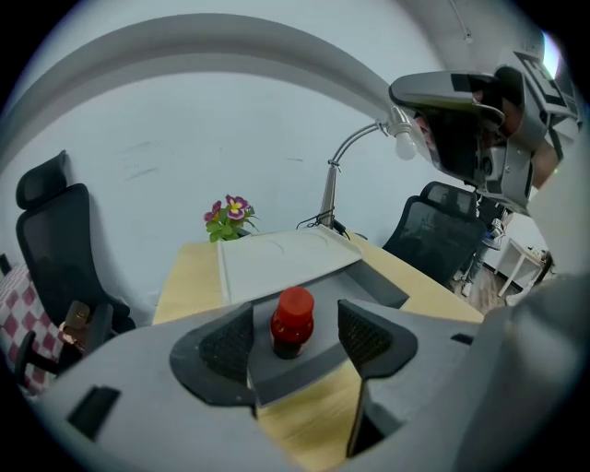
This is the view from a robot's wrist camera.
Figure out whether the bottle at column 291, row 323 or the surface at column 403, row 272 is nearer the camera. The bottle at column 291, row 323.
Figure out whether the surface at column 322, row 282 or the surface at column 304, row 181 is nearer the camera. The surface at column 322, row 282.
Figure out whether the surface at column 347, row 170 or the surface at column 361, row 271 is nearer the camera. The surface at column 361, row 271.
